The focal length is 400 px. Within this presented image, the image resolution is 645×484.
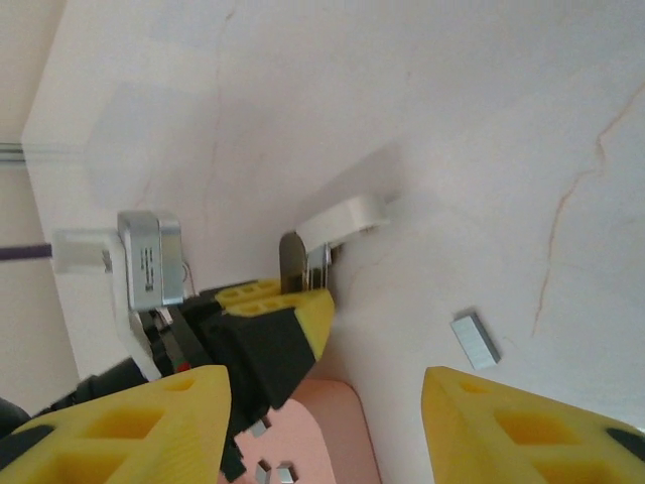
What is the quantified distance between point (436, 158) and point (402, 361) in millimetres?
115

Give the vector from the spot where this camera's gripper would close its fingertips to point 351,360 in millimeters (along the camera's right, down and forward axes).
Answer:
(18, 43, 161)

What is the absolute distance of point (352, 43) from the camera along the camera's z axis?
0.724ft

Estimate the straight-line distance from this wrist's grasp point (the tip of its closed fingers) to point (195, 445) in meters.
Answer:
0.03

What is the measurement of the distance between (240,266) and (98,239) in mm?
159

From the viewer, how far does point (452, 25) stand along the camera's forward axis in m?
0.18

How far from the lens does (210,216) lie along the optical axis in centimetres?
34.3

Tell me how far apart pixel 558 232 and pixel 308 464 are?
0.23 meters

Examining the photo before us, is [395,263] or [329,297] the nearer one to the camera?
[395,263]

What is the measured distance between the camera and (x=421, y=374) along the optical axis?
0.723 ft

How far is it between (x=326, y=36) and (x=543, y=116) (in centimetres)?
13.3

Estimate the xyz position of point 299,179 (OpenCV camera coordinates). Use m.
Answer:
(-0.014, -0.041, 0.264)

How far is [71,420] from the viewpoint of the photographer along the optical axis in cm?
6.5

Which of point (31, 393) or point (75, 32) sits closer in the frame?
point (75, 32)

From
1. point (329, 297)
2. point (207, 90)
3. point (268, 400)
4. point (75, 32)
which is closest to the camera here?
point (268, 400)

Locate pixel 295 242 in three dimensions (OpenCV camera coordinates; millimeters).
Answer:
(-14, 0, 229)

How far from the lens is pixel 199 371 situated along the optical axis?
0.09 metres

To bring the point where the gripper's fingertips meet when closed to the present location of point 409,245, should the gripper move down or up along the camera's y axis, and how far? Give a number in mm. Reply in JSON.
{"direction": "up", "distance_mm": 32}

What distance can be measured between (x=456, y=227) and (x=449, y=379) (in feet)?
0.41

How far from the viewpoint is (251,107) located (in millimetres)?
287

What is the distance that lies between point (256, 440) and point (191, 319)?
0.553ft

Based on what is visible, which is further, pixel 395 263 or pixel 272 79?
pixel 272 79

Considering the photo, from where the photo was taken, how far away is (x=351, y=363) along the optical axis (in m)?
0.26

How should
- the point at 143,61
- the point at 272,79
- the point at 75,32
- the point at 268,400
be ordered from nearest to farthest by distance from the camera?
the point at 268,400 → the point at 272,79 → the point at 143,61 → the point at 75,32

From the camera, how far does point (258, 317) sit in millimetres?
201

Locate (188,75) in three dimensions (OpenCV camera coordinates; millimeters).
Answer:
(-112, -142, 335)

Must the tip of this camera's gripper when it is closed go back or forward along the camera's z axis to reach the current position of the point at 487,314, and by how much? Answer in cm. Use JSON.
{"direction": "forward", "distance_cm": 9.6}
